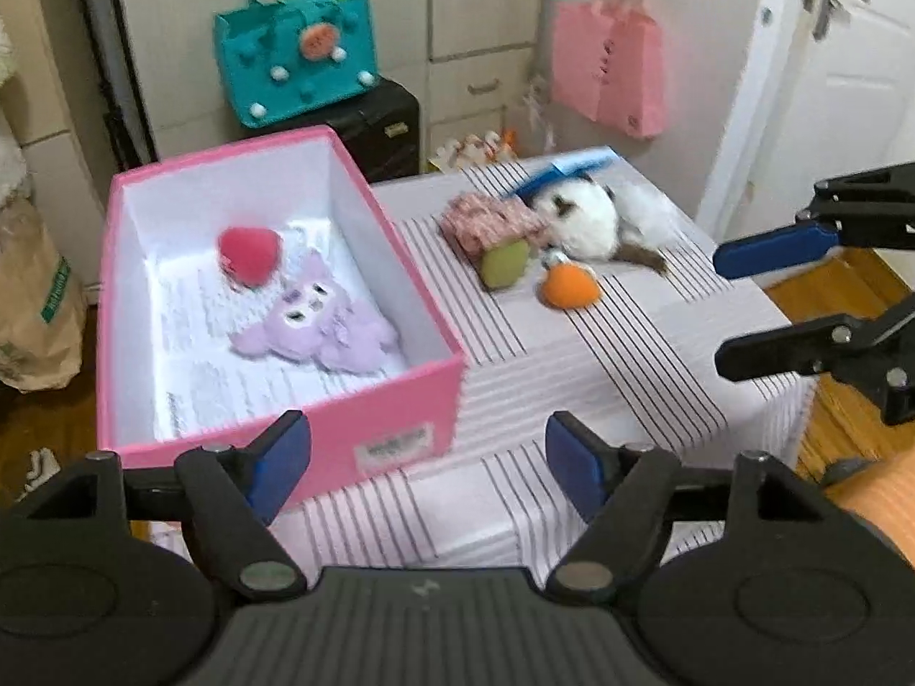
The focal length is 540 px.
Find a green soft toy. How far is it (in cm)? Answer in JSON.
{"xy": [505, 267], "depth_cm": 46.9}
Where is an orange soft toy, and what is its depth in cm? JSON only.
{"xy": [569, 287], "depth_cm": 45.2}
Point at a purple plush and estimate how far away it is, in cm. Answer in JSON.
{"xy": [316, 334], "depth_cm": 39.8}
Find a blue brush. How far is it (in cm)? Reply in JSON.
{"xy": [569, 167], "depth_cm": 46.6}
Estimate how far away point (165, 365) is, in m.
0.403
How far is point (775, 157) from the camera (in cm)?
100.6
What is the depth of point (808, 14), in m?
0.752
